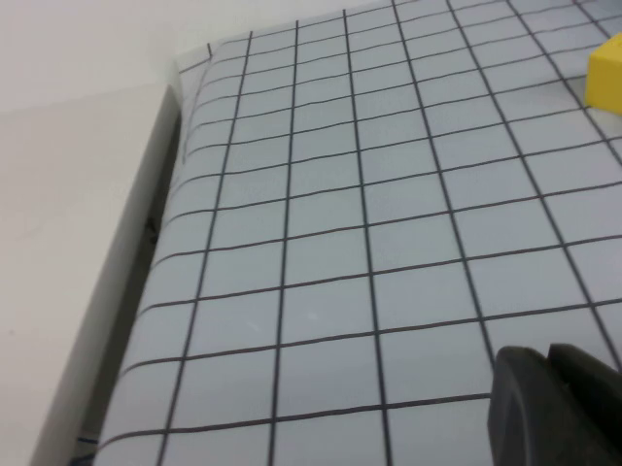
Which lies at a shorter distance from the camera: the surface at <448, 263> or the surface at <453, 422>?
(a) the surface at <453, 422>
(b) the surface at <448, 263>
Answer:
a
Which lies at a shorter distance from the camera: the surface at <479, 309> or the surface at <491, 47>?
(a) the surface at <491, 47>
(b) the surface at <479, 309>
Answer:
b
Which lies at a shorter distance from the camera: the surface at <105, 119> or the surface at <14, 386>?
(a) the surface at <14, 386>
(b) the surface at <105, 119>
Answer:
a
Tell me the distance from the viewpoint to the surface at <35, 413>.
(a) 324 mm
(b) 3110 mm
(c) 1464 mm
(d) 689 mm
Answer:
a
